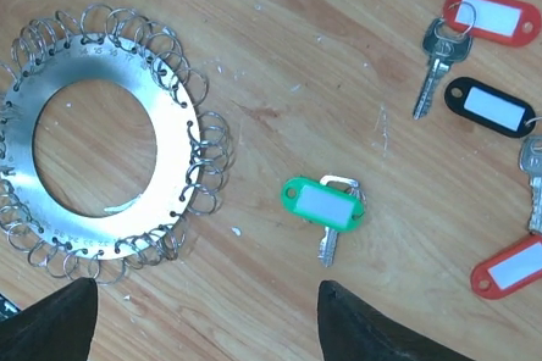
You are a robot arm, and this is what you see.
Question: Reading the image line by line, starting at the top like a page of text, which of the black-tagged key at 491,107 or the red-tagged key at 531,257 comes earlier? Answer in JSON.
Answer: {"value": "the black-tagged key"}

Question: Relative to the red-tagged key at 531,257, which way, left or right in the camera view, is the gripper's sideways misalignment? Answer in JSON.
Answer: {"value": "left"}

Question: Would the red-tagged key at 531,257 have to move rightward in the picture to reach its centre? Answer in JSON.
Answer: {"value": "no"}

